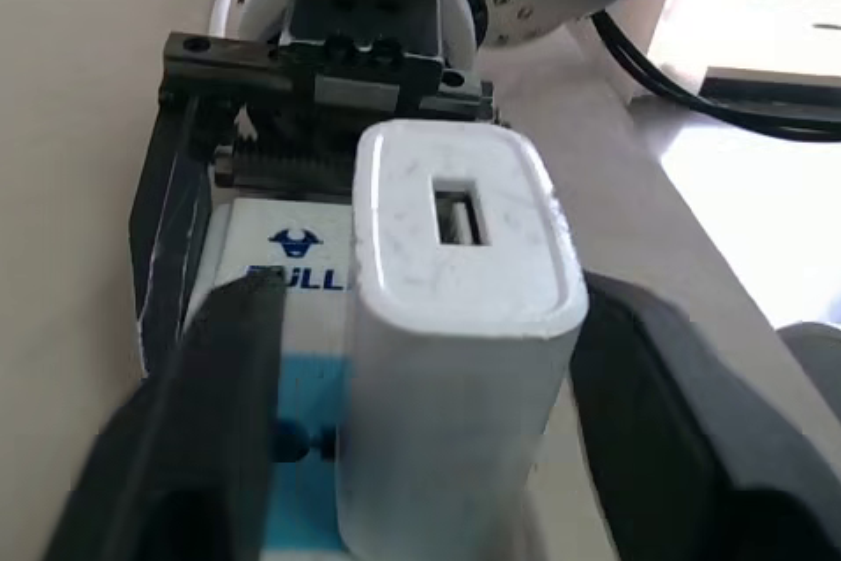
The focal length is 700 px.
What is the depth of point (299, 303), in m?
0.126
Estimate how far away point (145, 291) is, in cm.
12.9
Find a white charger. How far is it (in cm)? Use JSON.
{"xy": [467, 273], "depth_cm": 7.7}
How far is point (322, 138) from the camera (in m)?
0.165
